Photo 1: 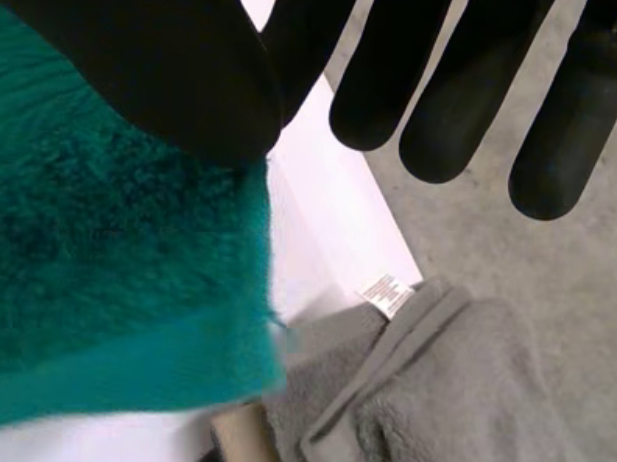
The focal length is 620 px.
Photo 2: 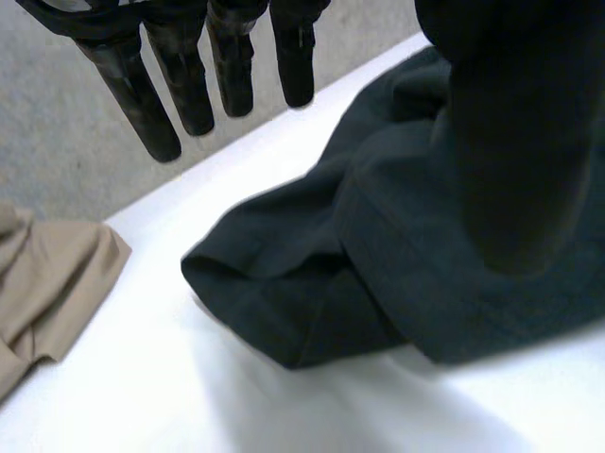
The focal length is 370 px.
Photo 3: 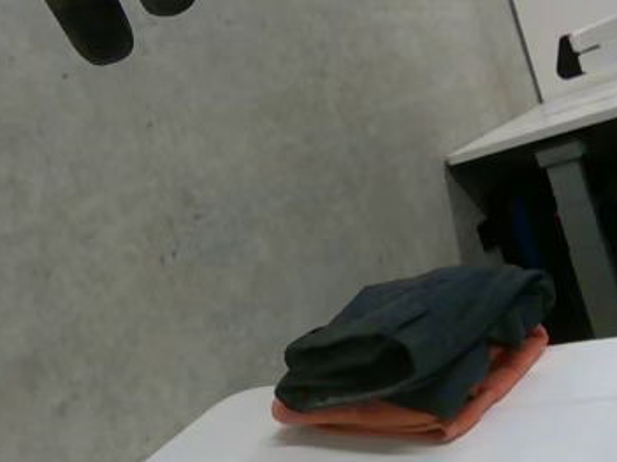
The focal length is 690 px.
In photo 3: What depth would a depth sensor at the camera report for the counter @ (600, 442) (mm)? The depth is 509 millimeters.
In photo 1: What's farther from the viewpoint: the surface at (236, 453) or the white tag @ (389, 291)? The white tag @ (389, 291) is further away.
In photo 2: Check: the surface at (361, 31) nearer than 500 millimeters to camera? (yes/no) No.
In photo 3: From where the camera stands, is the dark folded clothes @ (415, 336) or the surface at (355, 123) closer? It looks like the dark folded clothes @ (415, 336) is nearer.
